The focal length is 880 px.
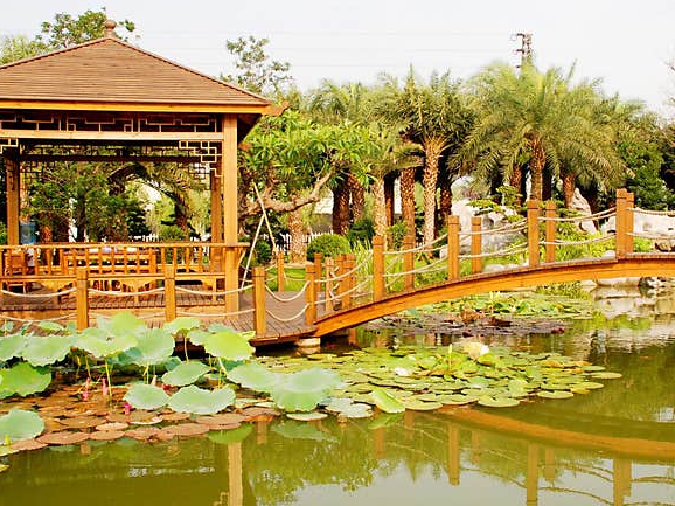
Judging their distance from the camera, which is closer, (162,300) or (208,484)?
(208,484)

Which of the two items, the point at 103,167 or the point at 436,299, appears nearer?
the point at 436,299

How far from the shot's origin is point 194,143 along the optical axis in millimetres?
10700

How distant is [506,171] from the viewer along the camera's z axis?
799 inches

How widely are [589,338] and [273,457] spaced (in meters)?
6.51

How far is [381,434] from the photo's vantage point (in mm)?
6754

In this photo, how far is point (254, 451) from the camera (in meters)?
6.30

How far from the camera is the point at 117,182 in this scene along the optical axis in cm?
1943

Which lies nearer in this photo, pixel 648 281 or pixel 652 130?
pixel 648 281

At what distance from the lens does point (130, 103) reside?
945 centimetres

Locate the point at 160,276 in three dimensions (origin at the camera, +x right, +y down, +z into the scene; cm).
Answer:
(-197, 27, 1004)

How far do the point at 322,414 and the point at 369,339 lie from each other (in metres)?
4.28

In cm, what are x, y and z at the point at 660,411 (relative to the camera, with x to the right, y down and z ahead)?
(282, 139, 746)

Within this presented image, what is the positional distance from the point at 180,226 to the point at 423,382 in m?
12.9

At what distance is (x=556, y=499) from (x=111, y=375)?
4.85 metres

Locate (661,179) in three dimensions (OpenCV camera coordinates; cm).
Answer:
(914, -209, 2435)

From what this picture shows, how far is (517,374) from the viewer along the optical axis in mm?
8523

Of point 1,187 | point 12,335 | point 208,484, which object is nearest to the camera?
point 208,484

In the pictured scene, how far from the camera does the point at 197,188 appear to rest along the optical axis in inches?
735

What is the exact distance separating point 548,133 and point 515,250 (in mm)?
10457

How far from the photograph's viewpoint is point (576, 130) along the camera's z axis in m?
20.3

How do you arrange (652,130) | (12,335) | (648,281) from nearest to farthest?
(12,335), (648,281), (652,130)

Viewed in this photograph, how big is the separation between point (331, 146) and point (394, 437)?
9.50m
